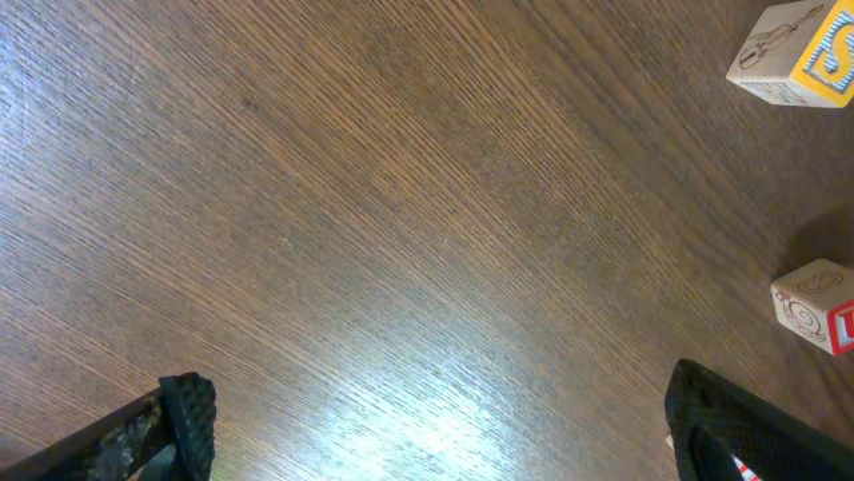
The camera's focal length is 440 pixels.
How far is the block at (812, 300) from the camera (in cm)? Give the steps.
True span: about 4.0 cm
Opposite edges: (812, 263), (812, 342)
Span in pixels = 342 - 263 = 79 px
Depth = focal length * true span / span in pixels = 440 * 4.0 / 79 = 22.3 cm
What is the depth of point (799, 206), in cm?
21.3
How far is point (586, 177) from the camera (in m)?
0.194
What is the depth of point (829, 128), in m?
0.200
